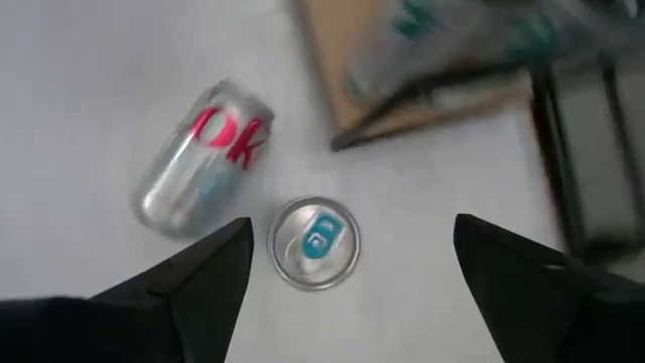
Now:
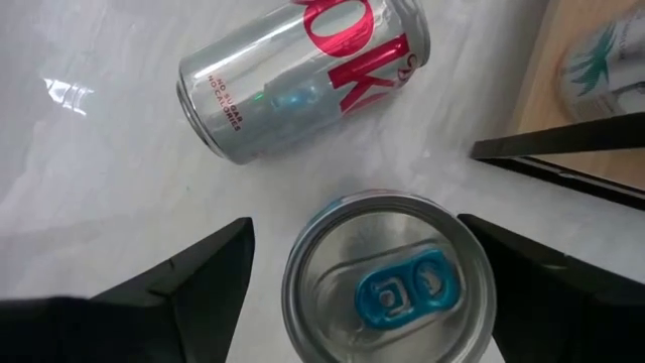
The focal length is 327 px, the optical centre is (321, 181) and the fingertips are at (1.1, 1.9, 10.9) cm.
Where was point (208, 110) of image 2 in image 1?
[165, 216]
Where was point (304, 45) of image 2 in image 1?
[202, 151]
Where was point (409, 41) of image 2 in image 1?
[259, 117]
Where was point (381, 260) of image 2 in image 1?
[305, 228]
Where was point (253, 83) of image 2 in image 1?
[181, 185]
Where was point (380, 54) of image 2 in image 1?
[248, 132]
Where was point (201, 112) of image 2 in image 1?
[159, 220]
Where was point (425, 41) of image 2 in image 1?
[268, 112]
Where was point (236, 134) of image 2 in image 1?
[190, 219]
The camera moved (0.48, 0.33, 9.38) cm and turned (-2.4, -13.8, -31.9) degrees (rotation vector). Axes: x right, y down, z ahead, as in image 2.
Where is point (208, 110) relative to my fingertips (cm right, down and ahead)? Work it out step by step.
In image 1: (165, 216)
Lens distortion: small
Without the rotation = (165, 216) rotated by (2.4, 13.8, 31.9) degrees = (258, 140)
Parallax in x = 258 - 208 = 50 px
Pixels from centre = 258 - 321 = -63 px
Depth = (focal length * move right - pixels from centre * move ahead) / parallax = (327 * 0.48 - (-63) * 9.38) / 50 = (156.96 - (-590.94)) / 50 = 747.9 / 50 = 15.0 cm
Right of the camera = (x - centre x) * depth / focal length = (208 - 321) * 15.0 / 327 = -5.2 cm
Down from the camera = (y - centre y) * depth / focal length = (110 - 181) * 15.0 / 327 = -3.3 cm
Offset = (right, down, depth) - fingertips = (-5.2, -3.3, 15.0) - (1.1, 1.9, 10.9) = (-6.3, -5.2, 4.1) cm
Between the fingers? no
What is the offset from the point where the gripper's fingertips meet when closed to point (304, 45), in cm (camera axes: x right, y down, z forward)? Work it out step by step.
In image 1: (202, 151)
Lens distortion: small
Without the rotation = (202, 151) rotated by (2.4, 13.8, 31.9) degrees = (317, 104)
Parallax in y = 104 - 45 = 59 px
Pixels from centre = 104 - 181 = -77 px
Depth = (focal length * move down - pixels from centre * move ahead) / parallax = (327 * 0.33 - (-77) * 9.38) / 59 = (107.91 - (-722.26)) / 59 = 830.17 / 59 = 14.1 cm
Right of the camera = (x - centre x) * depth / focal length = (304 - 321) * 14.1 / 327 = -0.7 cm
Down from the camera = (y - centre y) * depth / focal length = (45 - 181) * 14.1 / 327 = -5.9 cm
Offset = (right, down, depth) - fingertips = (-0.7, -5.9, 14.1) - (1.1, 1.9, 10.9) = (-1.8, -7.8, 3.2) cm
Between the fingers? no
